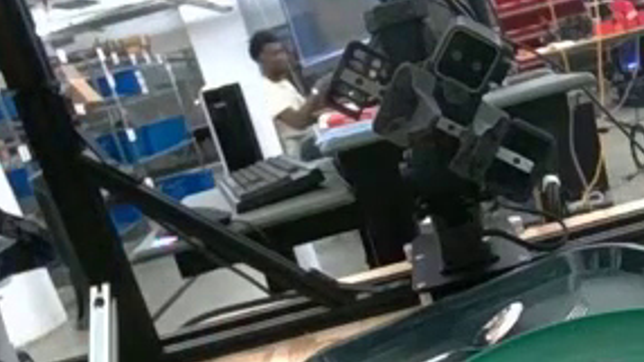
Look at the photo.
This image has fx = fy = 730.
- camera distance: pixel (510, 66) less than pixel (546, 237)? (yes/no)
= yes
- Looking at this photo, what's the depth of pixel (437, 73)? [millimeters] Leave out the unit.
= 609
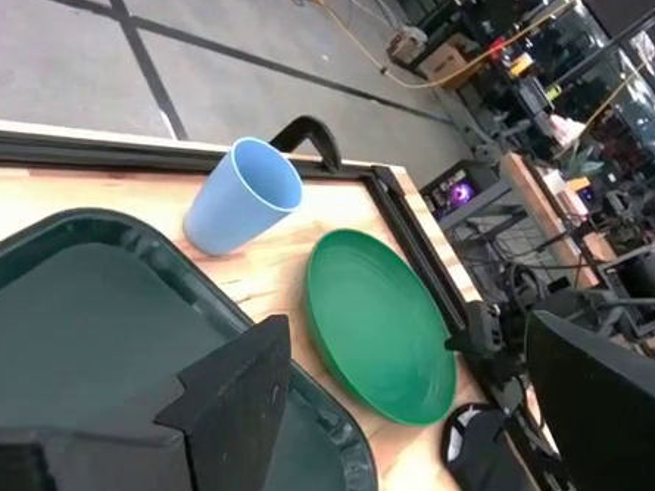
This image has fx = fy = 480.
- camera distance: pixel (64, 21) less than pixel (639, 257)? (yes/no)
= no
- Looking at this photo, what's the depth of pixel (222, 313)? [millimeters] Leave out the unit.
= 428
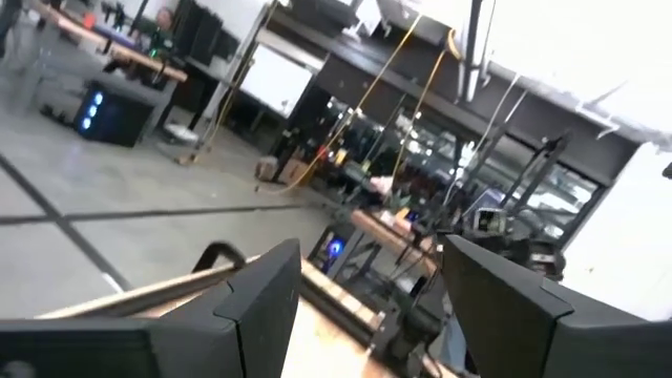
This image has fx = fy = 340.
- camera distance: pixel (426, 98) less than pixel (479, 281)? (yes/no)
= no
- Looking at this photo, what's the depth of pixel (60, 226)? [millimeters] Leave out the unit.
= 1869
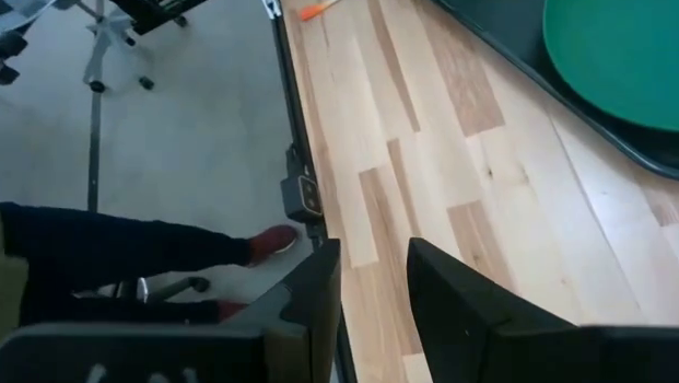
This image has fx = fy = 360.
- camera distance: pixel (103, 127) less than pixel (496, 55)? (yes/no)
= no
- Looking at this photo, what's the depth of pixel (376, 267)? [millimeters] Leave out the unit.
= 401
